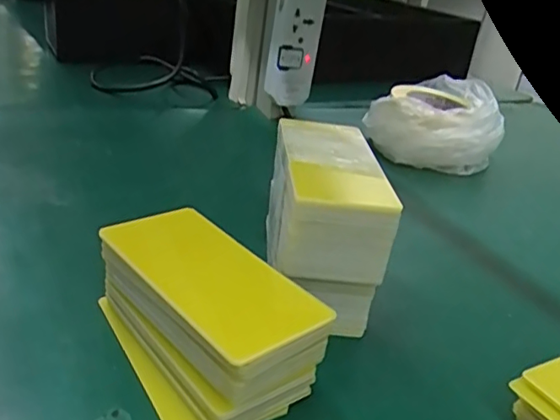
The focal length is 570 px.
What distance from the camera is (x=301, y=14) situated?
0.68 metres

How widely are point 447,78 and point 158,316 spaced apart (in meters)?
0.59

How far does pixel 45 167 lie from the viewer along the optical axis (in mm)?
540

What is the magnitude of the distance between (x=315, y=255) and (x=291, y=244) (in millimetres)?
17

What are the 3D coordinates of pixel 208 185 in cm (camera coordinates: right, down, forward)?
(-9.6, -3.2, 77.1)

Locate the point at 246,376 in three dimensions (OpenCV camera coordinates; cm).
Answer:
(-1.6, 8.2, 28.3)

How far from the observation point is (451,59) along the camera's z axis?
3.681 ft

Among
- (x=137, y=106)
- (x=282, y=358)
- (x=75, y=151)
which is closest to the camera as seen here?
(x=282, y=358)

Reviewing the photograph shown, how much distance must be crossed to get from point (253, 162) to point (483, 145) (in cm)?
30.3

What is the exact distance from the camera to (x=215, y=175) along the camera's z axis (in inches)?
30.27

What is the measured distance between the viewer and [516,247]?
22.38 inches

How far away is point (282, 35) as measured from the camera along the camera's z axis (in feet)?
2.27

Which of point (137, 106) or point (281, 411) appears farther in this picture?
point (137, 106)

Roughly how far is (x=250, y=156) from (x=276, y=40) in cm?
16.5

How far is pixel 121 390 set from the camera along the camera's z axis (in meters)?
0.33

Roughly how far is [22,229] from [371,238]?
28.2 centimetres

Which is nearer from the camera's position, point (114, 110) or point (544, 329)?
point (544, 329)

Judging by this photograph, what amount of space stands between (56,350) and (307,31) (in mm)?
490

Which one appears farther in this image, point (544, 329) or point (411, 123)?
point (411, 123)

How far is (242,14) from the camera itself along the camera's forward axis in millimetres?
773

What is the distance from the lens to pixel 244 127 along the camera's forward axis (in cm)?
78.3

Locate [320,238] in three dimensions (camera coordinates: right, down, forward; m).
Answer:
(0.025, 0.018, 0.356)

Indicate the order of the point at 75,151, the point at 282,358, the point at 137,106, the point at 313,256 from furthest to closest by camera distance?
the point at 137,106
the point at 75,151
the point at 313,256
the point at 282,358
